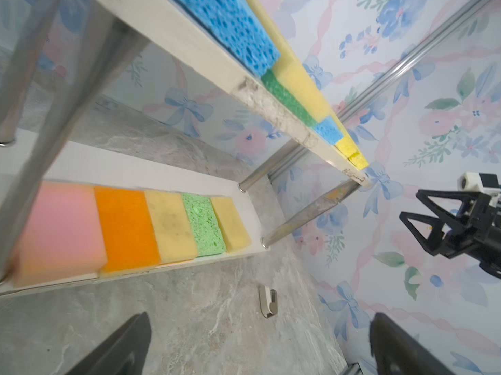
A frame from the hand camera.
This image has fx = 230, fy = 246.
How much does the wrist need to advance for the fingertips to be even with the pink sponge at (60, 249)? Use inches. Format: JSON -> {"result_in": 4.8}
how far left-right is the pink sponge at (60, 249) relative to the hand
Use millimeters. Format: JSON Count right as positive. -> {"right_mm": -202}
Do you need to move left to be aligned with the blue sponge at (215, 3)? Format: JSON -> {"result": true}
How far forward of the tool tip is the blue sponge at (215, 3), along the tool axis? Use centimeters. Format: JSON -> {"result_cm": 4.8}
